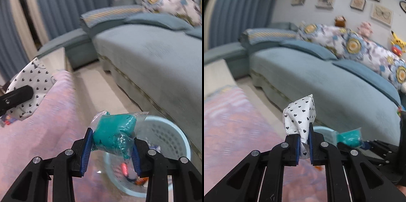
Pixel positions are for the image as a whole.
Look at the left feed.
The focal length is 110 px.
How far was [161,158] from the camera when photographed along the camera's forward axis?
6.3 cm

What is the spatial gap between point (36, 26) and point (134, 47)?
2.168 metres

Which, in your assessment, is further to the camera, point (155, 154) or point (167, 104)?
point (167, 104)

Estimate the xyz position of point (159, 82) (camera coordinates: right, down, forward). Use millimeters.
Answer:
(209, -69, 355)

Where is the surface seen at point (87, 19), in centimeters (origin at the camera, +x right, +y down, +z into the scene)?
(-14.5, -77.8, 84.9)

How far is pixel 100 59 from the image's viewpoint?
1081 millimetres

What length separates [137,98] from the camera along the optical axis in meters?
0.614

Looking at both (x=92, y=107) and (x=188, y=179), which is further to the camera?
(x=92, y=107)

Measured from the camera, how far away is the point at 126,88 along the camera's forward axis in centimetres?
73.3

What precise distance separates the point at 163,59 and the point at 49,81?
356 millimetres

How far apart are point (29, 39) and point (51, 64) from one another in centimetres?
178.9

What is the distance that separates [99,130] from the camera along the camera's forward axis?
11.1cm

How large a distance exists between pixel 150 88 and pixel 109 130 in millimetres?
404

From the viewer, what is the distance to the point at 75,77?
1.235 metres

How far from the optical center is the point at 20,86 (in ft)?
0.362

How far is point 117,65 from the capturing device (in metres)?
0.695

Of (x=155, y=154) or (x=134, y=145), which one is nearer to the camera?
(x=155, y=154)
